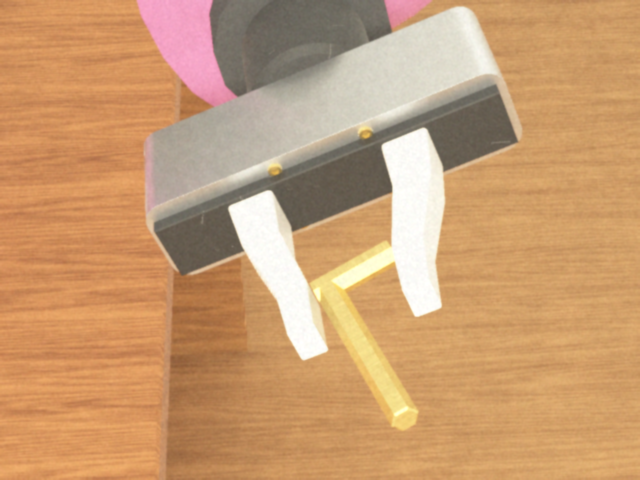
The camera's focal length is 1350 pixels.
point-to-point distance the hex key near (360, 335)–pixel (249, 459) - 112.9 centimetres.
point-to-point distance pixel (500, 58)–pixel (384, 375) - 167.5 centimetres.
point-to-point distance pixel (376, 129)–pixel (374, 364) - 10.3 centimetres.
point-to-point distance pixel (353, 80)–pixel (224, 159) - 5.4 centimetres.
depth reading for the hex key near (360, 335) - 40.4 centimetres.
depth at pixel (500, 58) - 201.5 centimetres.
